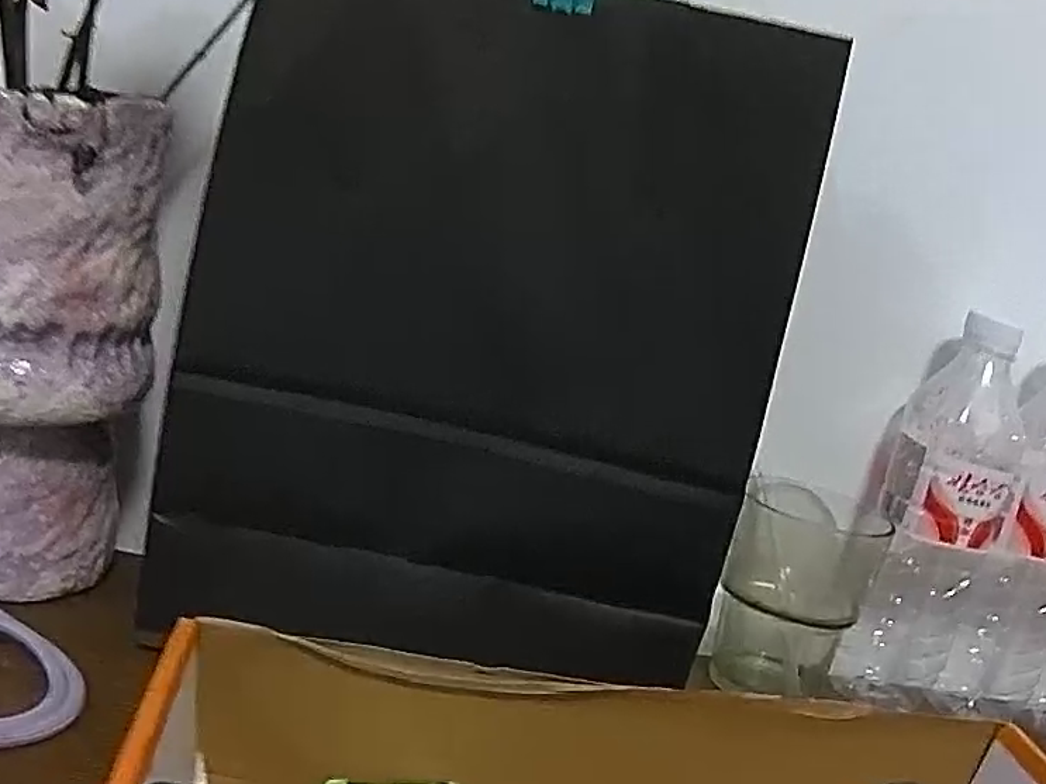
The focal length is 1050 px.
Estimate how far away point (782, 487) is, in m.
0.569
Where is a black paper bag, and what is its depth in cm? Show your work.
Pixel: (499, 258)
Edge pixels: (191, 268), (770, 392)
Size in pixels = sqrt((770 - 191)**2 + (392 - 268)**2) = 592 px
Physical size ~ 24.7 cm
Distance = focal length * physical size / size in pixels = 1050 * 24.7 / 592 = 43.8 cm
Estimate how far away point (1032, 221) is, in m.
0.524
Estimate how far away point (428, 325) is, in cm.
43.0
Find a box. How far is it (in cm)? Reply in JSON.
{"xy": [248, 715], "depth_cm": 35.8}
